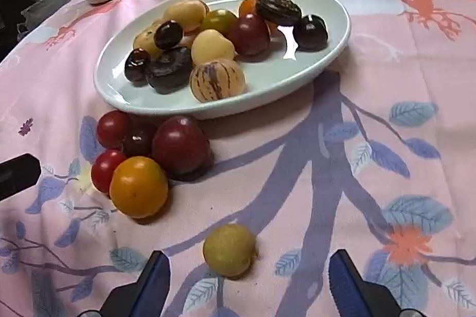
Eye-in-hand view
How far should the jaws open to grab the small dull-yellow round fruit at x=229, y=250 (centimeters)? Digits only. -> 2.8
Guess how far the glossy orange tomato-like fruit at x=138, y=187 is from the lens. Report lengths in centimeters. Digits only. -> 18.2
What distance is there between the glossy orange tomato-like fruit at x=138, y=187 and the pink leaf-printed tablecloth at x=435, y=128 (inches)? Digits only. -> 8.1
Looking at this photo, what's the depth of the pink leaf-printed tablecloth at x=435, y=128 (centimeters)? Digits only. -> 19.9
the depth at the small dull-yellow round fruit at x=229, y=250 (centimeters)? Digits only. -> 15.7
